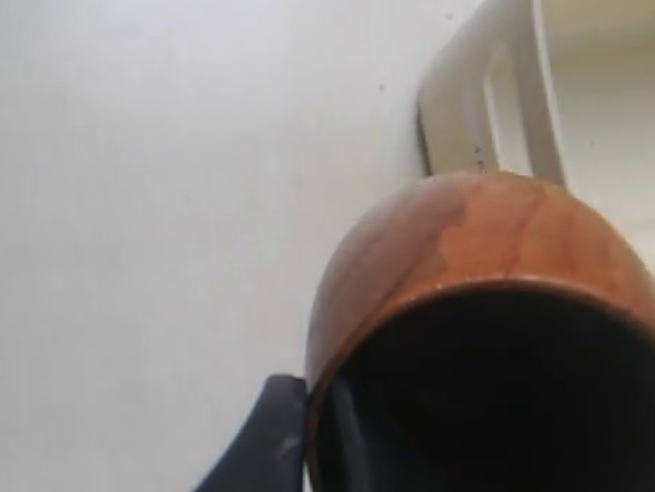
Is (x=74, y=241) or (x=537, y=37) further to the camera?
(x=74, y=241)

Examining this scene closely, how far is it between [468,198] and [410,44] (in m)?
0.304

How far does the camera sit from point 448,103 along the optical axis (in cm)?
35.6

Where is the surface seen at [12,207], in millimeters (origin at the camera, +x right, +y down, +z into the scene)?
(-155, -19, 347)

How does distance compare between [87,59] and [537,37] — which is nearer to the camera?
[537,37]

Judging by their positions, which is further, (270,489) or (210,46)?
(210,46)

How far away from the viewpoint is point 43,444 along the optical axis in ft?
1.114

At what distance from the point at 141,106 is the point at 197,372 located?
141 millimetres

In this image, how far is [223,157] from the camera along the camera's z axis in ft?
1.224

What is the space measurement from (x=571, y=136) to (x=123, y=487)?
31.5 centimetres

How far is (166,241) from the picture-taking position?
1.188 ft

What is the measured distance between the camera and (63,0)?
0.362m

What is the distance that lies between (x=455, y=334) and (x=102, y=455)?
250 mm

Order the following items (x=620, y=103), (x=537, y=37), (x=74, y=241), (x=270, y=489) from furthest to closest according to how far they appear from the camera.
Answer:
(x=620, y=103)
(x=74, y=241)
(x=537, y=37)
(x=270, y=489)

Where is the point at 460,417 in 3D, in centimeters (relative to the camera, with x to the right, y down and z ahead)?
(3.0, 3.9, 16.0)

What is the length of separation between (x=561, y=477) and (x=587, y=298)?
2.48 inches

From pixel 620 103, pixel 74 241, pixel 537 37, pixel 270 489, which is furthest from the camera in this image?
pixel 620 103

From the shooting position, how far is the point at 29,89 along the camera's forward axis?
35.4cm

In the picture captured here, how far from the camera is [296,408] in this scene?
10.2cm

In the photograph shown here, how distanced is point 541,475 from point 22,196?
289 millimetres

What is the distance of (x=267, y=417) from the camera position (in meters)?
0.099

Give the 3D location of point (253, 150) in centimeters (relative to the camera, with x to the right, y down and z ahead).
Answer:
(-4.0, -5.1, 37.7)

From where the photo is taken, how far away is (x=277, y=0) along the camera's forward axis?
1.273 feet
